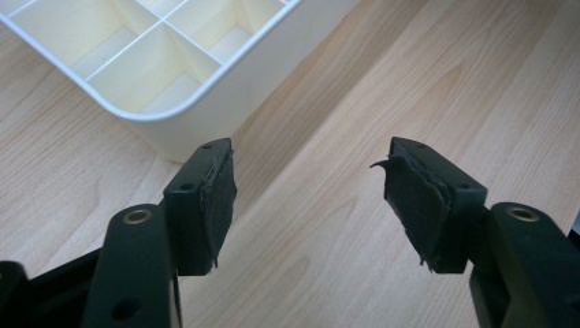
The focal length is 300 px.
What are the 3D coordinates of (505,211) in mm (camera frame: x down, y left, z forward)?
(11, -52, 71)

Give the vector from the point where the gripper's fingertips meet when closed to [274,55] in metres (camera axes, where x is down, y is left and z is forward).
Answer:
(-0.063, 0.019, 0.054)

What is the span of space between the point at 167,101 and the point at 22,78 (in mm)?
104

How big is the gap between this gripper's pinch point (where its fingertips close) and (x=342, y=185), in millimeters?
91

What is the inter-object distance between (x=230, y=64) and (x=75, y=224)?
0.141 metres

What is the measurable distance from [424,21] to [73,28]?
26.3 cm

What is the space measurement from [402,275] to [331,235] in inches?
1.95

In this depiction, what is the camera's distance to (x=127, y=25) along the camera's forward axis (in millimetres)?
217

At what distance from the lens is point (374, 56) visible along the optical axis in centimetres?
23.3

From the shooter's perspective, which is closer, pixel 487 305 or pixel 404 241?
pixel 487 305

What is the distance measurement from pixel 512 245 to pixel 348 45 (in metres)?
0.206

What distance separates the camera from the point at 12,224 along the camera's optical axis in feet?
0.584

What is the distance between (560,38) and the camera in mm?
251

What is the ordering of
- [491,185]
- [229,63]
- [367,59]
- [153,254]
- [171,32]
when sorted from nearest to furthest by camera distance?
[153,254] < [229,63] < [171,32] < [491,185] < [367,59]

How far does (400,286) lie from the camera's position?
18.0 cm

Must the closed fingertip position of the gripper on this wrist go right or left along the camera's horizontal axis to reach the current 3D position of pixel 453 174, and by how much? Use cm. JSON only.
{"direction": "right", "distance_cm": 3.4}

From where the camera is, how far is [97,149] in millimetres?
196

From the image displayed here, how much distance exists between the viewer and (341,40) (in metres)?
0.236

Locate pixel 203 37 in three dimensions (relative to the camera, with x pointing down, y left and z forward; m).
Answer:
(-0.089, 0.061, 0.207)

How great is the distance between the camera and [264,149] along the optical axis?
0.203 meters

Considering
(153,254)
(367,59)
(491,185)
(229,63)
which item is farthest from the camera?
(367,59)

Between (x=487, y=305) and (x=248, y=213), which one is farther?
(x=248, y=213)

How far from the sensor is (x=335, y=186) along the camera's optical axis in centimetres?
19.8

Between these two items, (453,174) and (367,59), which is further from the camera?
(367,59)

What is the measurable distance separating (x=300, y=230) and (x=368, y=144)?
7.7 centimetres

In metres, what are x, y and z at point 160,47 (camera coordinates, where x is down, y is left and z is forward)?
(-0.071, 0.078, 0.179)

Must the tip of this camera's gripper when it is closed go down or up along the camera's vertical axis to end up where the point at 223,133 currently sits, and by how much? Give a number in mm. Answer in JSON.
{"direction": "up", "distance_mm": 21}
